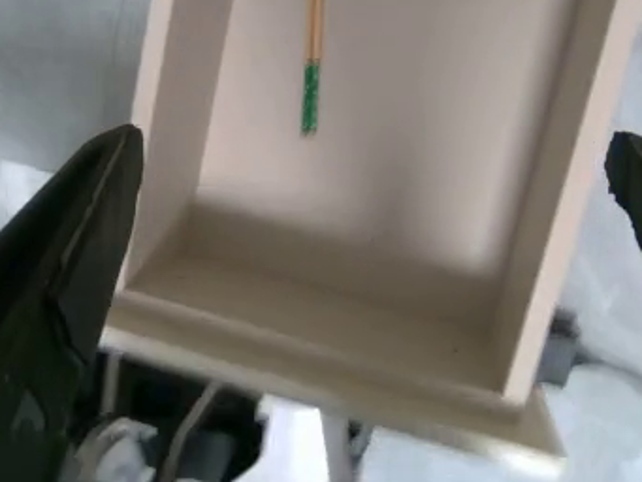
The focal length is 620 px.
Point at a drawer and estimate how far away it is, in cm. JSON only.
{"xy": [356, 371], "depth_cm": 48.6}
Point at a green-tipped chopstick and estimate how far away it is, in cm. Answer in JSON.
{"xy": [317, 14], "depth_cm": 60.1}
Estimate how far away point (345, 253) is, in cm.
62.2
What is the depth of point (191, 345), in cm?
47.3
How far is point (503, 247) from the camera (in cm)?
59.3
